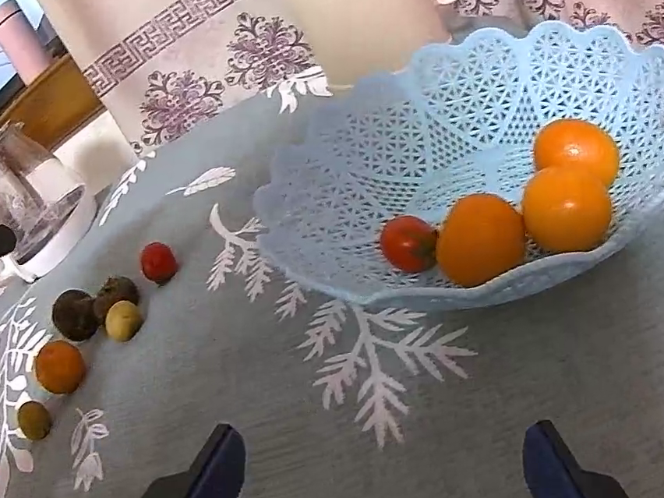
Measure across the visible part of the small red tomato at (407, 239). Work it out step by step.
True size ≈ 2.6 cm
Edge pixels: (405, 271), (410, 215)
Apparent size = √((410 - 405)² + (271 - 215)²) = 56 px
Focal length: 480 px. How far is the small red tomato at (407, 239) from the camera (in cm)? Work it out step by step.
Depth = focal length × true size / apparent size = 480 × 2.6 / 56 = 22.3 cm
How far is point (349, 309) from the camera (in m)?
0.229
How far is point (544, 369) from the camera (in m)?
0.162
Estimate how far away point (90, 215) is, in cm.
54.3
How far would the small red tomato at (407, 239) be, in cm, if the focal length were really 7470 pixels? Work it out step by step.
Depth = focal length × true size / apparent size = 7470 × 2.6 / 56 = 346.8 cm
